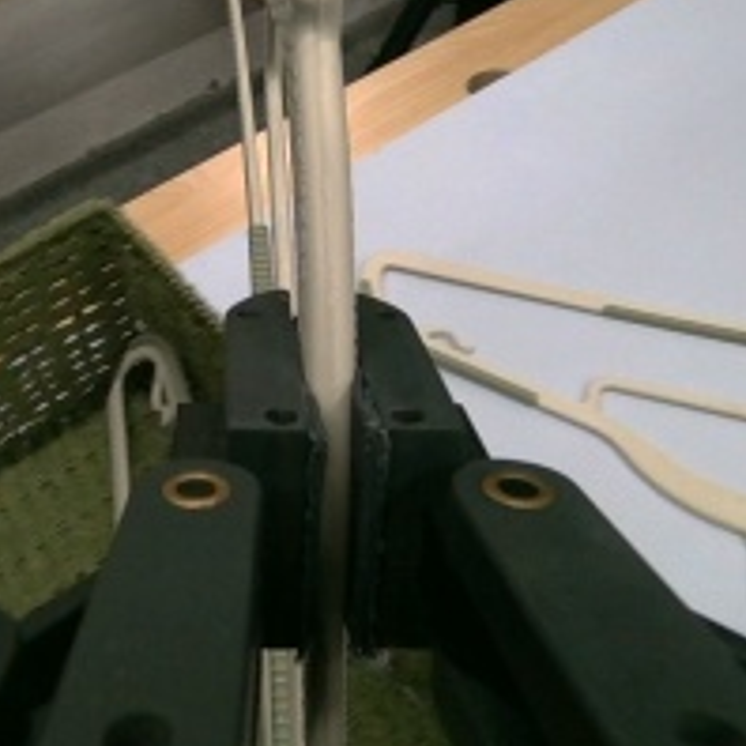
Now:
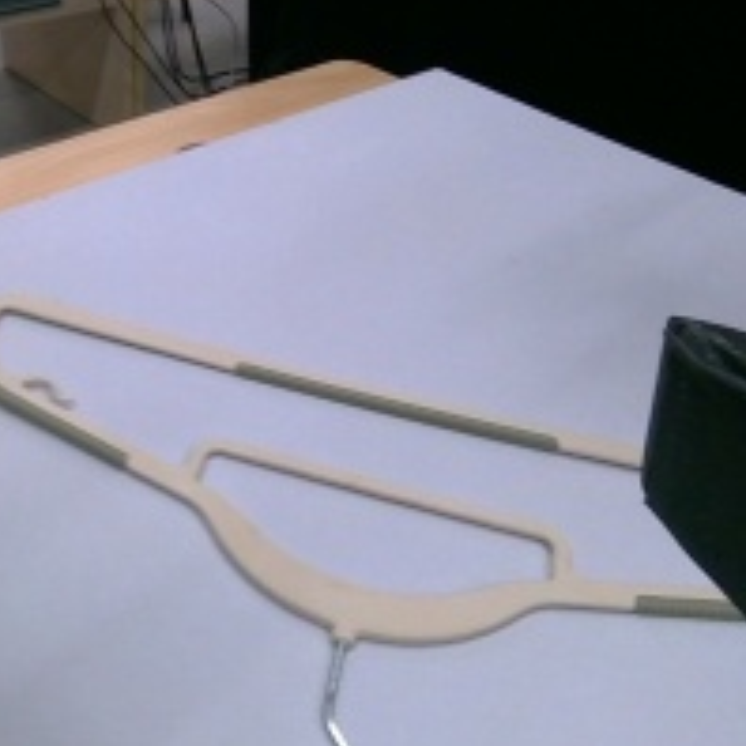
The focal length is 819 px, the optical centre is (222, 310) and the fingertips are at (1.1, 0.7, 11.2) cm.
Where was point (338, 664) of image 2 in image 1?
out of view
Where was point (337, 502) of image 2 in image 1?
[726, 429]
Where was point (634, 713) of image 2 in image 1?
out of view
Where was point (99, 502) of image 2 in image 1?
[523, 435]
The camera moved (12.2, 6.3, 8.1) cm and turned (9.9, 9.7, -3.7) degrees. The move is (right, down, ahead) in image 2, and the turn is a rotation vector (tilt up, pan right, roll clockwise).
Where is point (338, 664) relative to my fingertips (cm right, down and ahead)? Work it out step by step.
Match in image 1: out of view, so can't triangulate
Depth: about 27.2 cm
Right of the camera: about 3.9 cm
Down from the camera: about 11.9 cm
Offset = (right, down, depth) - fingertips = (3.9, 11.9, 27.2) - (1.1, 0.7, 11.2) = (2.8, 11.2, 16.0) cm
Between the fingers? no
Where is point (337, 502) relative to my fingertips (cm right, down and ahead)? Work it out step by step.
Match in image 1: (726, 429)
Lens distortion: small
Corrected for the turn = (726, 429) rotated by (-9.9, -9.7, 3.7) degrees = (555, 590)
Disparity in x = 555 - 337 = 218 px
Pixels from centre = 555 - 222 = 333 px
Depth = (focal length * move right - pixels from centre * move ahead) / disparity = (819 * 12.2 - 333 * 8.1) / 218 = (9991.8 - 2697.3) / 218 = 7294.5 / 218 = 33.5 cm
Right of the camera = (x - centre x) * depth / focal length = (337 - 222) * 33.5 / 819 = 4.7 cm
Down from the camera = (y - centre y) * depth / focal length = (502 - 310) * 33.5 / 819 = 7.9 cm
Offset = (right, down, depth) - fingertips = (4.7, 7.9, 33.5) - (1.1, 0.7, 11.2) = (3.6, 7.2, 22.3) cm
Between the fingers? no
